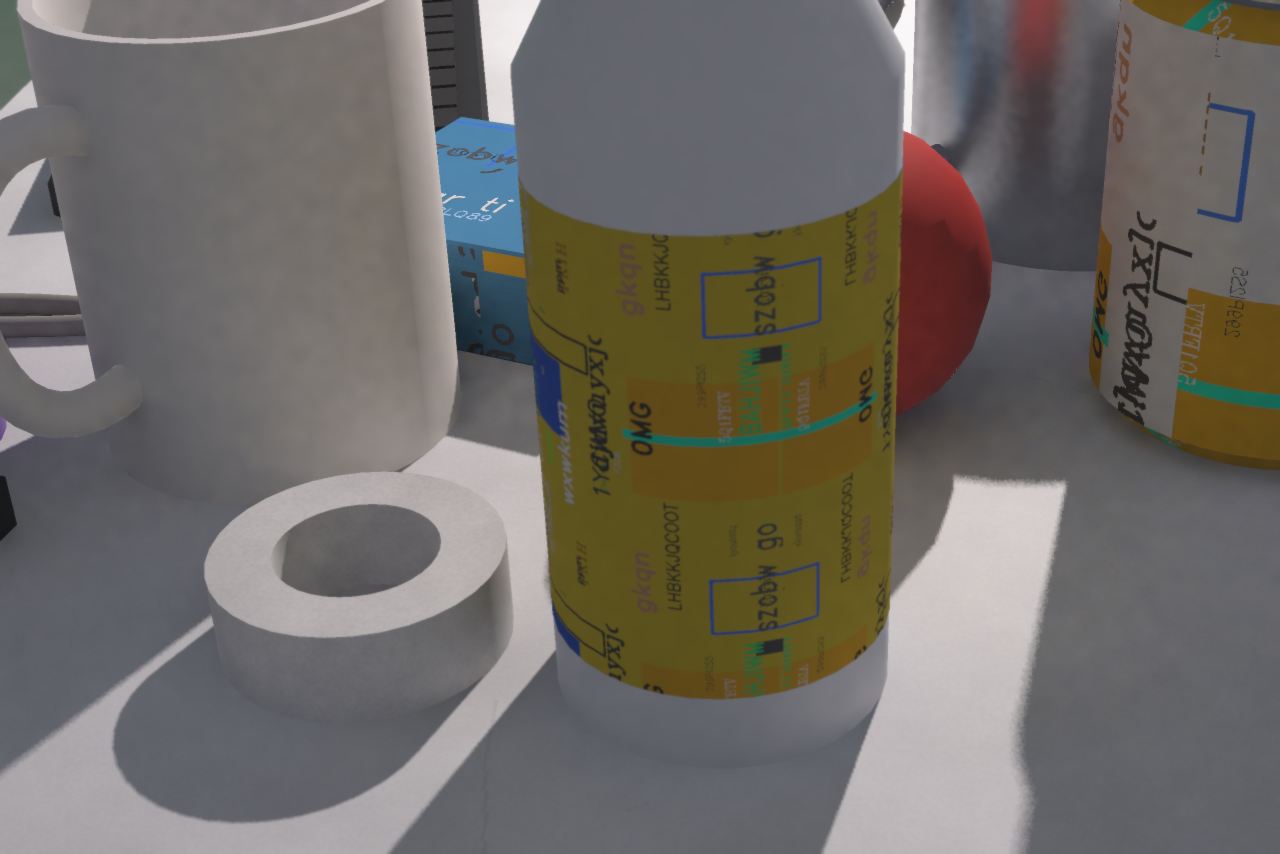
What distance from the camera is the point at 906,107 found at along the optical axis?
601mm

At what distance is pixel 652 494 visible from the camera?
0.294m

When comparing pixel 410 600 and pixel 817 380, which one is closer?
pixel 817 380

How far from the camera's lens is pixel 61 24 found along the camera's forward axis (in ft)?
1.309

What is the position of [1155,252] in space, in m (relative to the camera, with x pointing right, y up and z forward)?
(0.107, 0.036, 0.385)

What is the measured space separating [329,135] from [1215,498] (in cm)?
19.8

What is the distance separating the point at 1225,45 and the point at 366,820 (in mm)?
215

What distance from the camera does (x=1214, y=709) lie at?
1.074 ft

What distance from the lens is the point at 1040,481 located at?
397 mm

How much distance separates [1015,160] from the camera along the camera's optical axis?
478mm

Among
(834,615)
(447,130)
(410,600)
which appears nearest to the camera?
(834,615)

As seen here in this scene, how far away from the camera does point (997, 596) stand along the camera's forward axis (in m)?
0.360

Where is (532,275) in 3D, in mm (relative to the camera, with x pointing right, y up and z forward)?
(-17, 24, 295)

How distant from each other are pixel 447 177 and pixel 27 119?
0.468ft

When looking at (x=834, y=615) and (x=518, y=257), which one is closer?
(x=834, y=615)

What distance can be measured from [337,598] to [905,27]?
0.411 metres

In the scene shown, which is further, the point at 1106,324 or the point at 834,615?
the point at 1106,324

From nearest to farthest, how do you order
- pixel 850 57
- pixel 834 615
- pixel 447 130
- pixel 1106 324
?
pixel 850 57 → pixel 834 615 → pixel 1106 324 → pixel 447 130

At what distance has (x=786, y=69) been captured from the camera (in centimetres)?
26.3

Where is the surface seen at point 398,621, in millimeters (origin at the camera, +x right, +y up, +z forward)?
(-43, -35, 328)

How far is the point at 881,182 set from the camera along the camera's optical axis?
281mm

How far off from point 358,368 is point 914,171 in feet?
0.410

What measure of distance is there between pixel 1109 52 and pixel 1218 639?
174 mm
